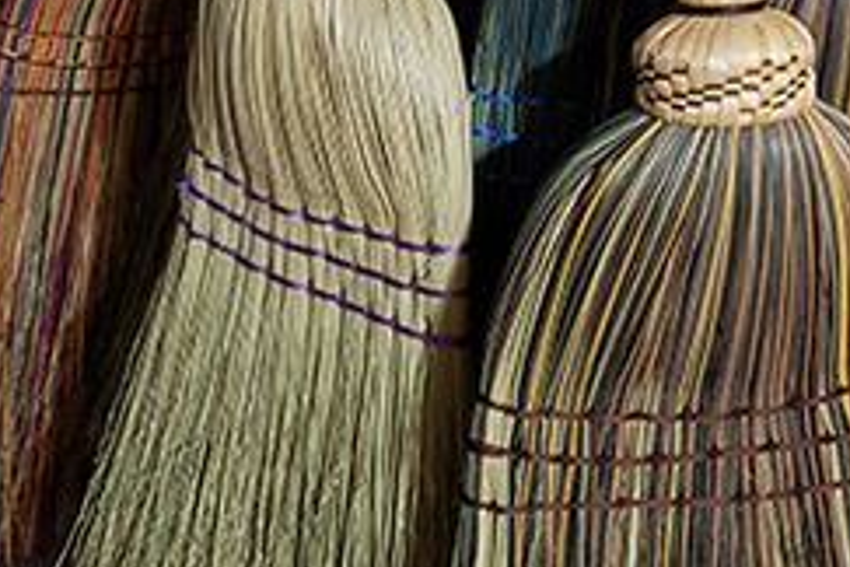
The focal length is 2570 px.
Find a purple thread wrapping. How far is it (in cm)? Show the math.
Position in the image: (316, 215)
Endpoints: (187, 166), (459, 253)
Apparent size = sqrt((459 - 187)**2 + (253 - 166)**2) = 286 px
Actual size ~ 11.3 cm
Depth = focal length * actual size / apparent size = 2570 * 11.3 / 286 = 101.5 cm
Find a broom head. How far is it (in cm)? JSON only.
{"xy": [285, 400], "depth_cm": 104.4}
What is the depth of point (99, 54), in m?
1.235
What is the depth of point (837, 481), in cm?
92.3
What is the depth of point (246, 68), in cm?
100.3
